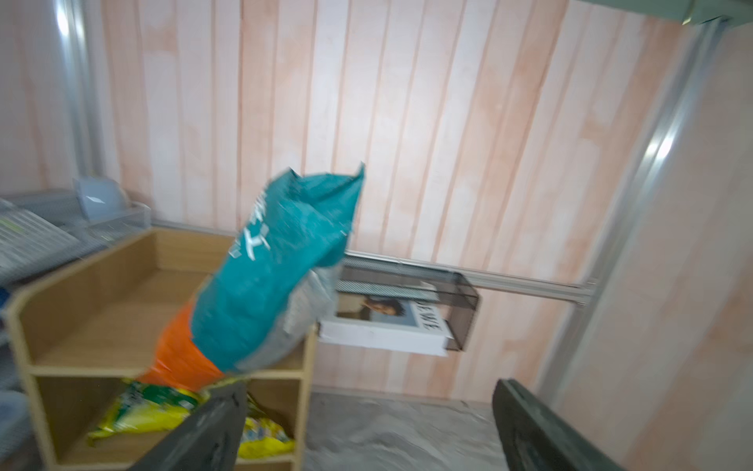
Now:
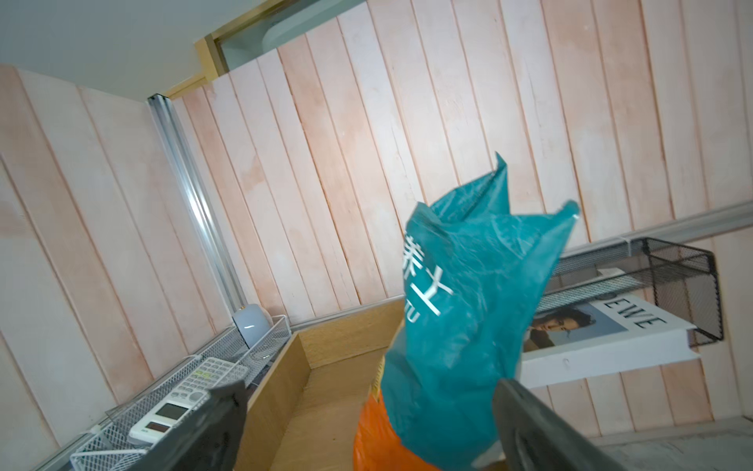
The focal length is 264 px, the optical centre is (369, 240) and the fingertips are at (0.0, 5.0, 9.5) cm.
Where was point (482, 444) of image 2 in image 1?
[242, 353]
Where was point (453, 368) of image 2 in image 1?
[240, 298]
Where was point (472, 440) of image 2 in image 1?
[236, 349]
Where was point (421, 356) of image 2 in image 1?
[226, 283]
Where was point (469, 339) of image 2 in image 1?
[258, 283]
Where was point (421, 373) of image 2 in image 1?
[220, 293]
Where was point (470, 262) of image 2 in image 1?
[283, 232]
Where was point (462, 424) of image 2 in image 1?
[233, 337]
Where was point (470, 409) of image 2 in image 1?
[240, 328]
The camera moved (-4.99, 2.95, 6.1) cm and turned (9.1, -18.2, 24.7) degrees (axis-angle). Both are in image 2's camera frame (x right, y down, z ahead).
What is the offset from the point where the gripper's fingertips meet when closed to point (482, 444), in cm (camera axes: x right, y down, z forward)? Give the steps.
In image 1: (242, 353)
Lens distortion: small
Without the rotation = (242, 353) rotated by (-9.1, 18.2, -24.7) degrees = (392, 423)
Disparity in x = 392 − 482 = -90 px
Pixels from centre = 392 − 369 = 23 px
Depth = (focal length × move right − pixels from centre × move ahead) ÷ disparity = (264 × (-4.99) − 23 × 6.1) ÷ (-90) = (-1317.36 − 140.3) ÷ (-90) = -1457.66 ÷ (-90) = 16.2 cm
Right of the camera ≈ 6.9 cm
Down from the camera ≈ 11.7 cm
Offset = (right, down, depth) − fingertips = (6.9, 11.7, 16.2) − (0.0, 5.0, 9.5) = (6.9, 6.7, 6.7) cm
Is that point where the fingertips would close? no
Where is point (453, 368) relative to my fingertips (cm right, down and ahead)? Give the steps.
In image 1: (240, 298)
Lens distortion: small
Without the rotation = (240, 298) rotated by (-9.1, 18.2, -24.7) degrees = (369, 367)
Disparity in x = 369 − 453 = -84 px
Pixels from centre = 369 − 369 = 0 px
Depth = (focal length × move right − pixels from centre × move ahead) ÷ disparity = (264 × (-4.99) − 0 × 6.1) ÷ (-84) = (-1317.36 − 0) ÷ (-84) = -1317.36 ÷ (-84) = 15.7 cm
Right of the camera ≈ 5.0 cm
Down from the camera ≈ 7.1 cm
Offset = (right, down, depth) − fingertips = (5.0, 7.1, 15.7) − (0.0, 5.0, 9.5) = (5.0, 2.1, 6.2) cm
Is that point where the fingertips would close? no
